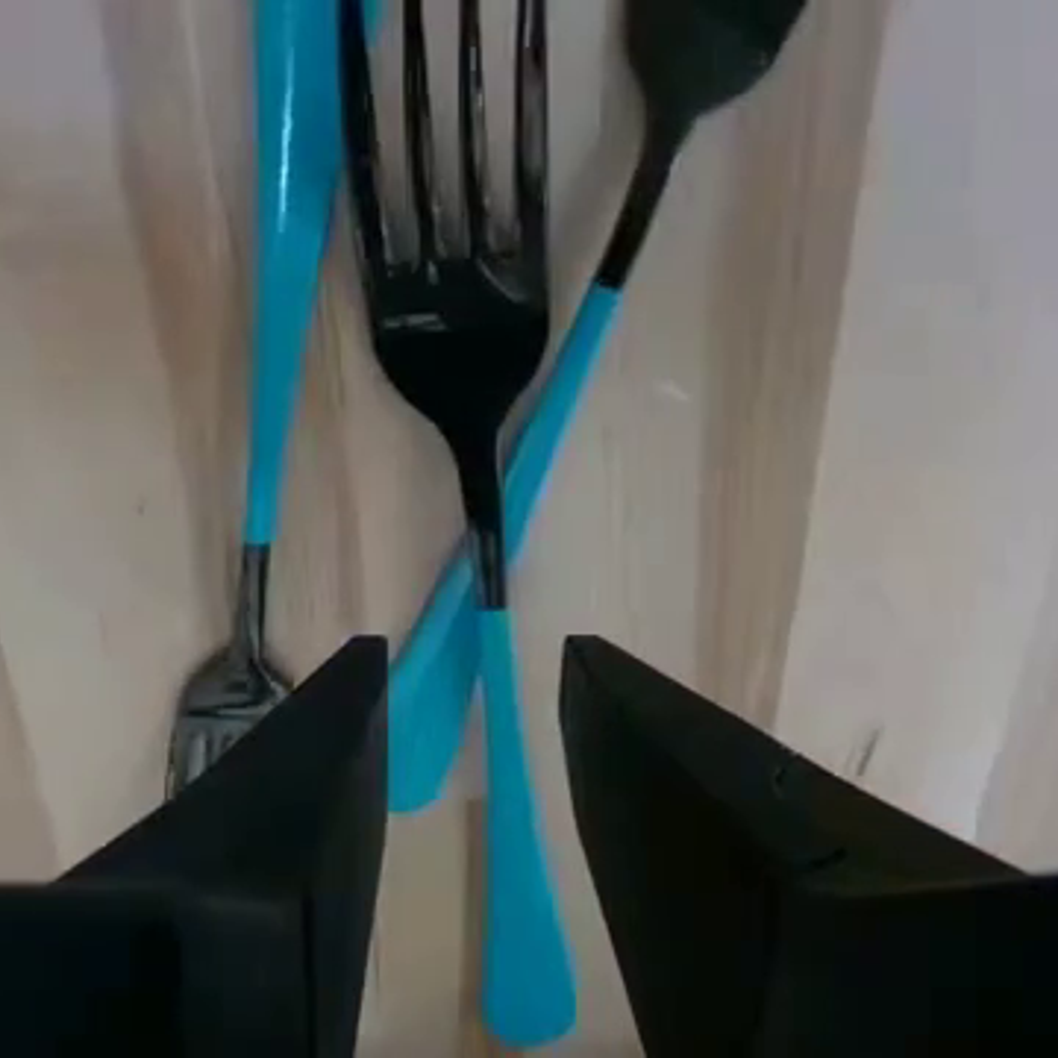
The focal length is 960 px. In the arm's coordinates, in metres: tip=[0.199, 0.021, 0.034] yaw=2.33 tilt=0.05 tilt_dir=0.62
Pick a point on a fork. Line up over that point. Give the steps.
Fork: at (454, 298)
Where the gripper would land: (476, 530)
Offset right in the picture ≈ -0.004 m
Offset up in the picture ≈ 0.035 m
Picture right, in the arm's axes = (cos(yaw), sin(yaw)) = (cos(2.33), sin(2.33)) = (-0.688, 0.725)
Picture up, in the arm's axes = (-sin(yaw), cos(yaw)) = (-0.725, -0.688)
Move = offset right * picture right + offset up * picture up = -0.004 * (-0.688, 0.725) + 0.035 * (-0.725, -0.688) = (-0.023, -0.027) m
New position = tip + move = (0.199, 0.021) + (-0.023, -0.027) = (0.176, -0.006) m
Length of the move = sqrt((-0.023)^2 + (-0.027)^2) = 0.035 m
Lined up already (within 0.02 m)? 0.035 >= 0.02, so no
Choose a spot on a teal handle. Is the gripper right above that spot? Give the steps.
Teal handle: at (433, 665)
Where the gripper would land: (476, 530)
Offset right in the picture ≈ -0.006 m
Offset up in the picture ≈ -0.026 m
Picture right, in the arm's axes = (cos(yaw), sin(yaw)) = (cos(2.33), sin(2.33)) = (-0.688, 0.725)
Picture up, in the arm's axes = (-sin(yaw), cos(yaw)) = (-0.725, -0.688)
Move = offset right * picture right + offset up * picture up = -0.006 * (-0.688, 0.725) + (-0.026) * (-0.725, -0.688) = (0.023, 0.014) m
New position = tip + move = (0.199, 0.021) + (0.023, 0.014) = (0.222, 0.035) m
Length of the move = sqrt(0.023^2 + 0.014^2) = 0.027 m
Lined up (within 0.02 m)? 0.027 >= 0.02, so no
